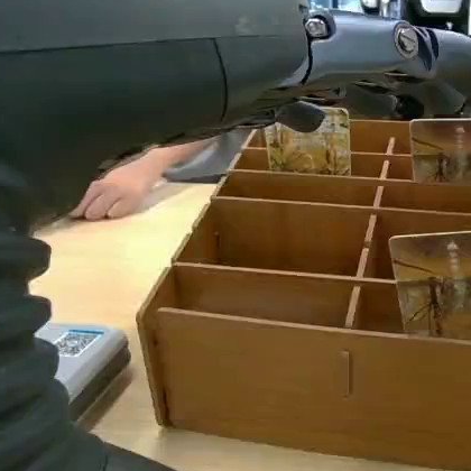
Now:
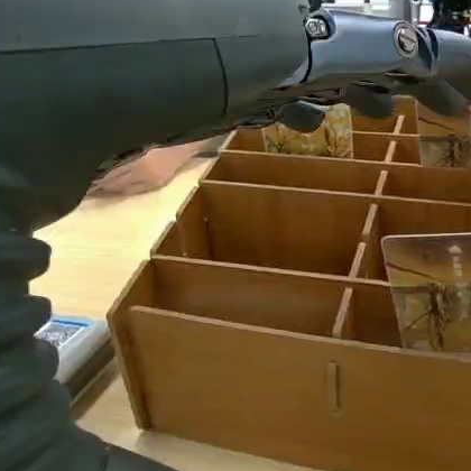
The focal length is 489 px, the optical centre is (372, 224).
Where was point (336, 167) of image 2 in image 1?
[337, 183]
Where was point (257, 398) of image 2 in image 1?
[274, 389]
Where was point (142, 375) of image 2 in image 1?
[165, 373]
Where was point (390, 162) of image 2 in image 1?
[386, 178]
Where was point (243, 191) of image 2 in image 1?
[253, 205]
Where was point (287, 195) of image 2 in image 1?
[294, 208]
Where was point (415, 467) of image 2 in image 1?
[419, 445]
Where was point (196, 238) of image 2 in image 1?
[210, 248]
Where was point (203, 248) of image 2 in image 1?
[214, 258]
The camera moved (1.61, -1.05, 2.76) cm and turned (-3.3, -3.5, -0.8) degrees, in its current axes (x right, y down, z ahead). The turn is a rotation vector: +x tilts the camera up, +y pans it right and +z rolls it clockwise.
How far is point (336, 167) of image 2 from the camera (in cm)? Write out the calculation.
Match in image 1: (337, 183)
Lens distortion: small
With the camera's turn undone = (337, 183) rotated by (3.3, 3.5, 0.8) degrees = (368, 154)
Disparity in x = 368 − 336 = 32 px
Pixels from centre = 368 − 372 = -4 px
Depth = (focal length × move right − pixels from centre × move ahead) ÷ disparity = (489 × 1.61 − (-4) × 2.76) ÷ 32 = (787.29 − (-11.04)) ÷ 32 = 798.33 ÷ 32 = 24.9 cm
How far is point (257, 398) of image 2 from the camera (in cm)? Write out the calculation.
Match in image 1: (274, 389)
Lens distortion: small
With the camera's turn undone = (274, 389) rotated by (3.3, 3.5, 0.8) degrees = (304, 356)
Disparity in x = 304 − 257 = 47 px
Pixels from centre = 304 − 372 = -68 px
Depth = (focal length × move right − pixels from centre × move ahead) ÷ disparity = (489 × 1.61 − (-68) × 2.76) ÷ 47 = (787.29 − (-187.68)) ÷ 47 = 974.97 ÷ 47 = 20.7 cm
